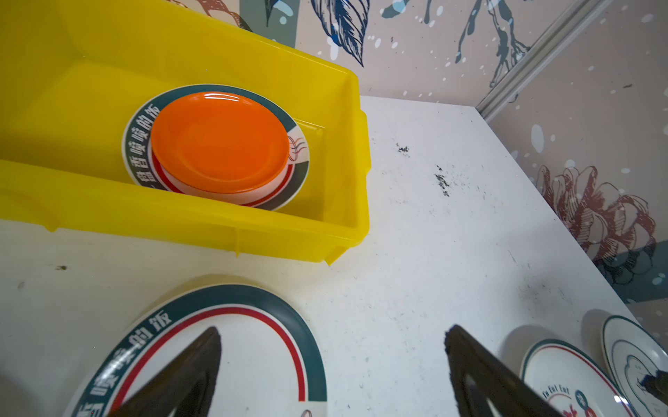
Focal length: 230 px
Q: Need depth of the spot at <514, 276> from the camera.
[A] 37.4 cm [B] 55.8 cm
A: [A] 37.4 cm
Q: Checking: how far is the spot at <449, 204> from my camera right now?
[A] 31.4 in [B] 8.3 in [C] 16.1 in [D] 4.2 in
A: [C] 16.1 in
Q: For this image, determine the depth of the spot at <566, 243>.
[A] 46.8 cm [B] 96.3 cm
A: [A] 46.8 cm
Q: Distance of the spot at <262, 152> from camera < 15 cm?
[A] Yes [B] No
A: [B] No
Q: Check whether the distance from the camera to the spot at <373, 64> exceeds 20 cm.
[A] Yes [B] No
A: [A] Yes
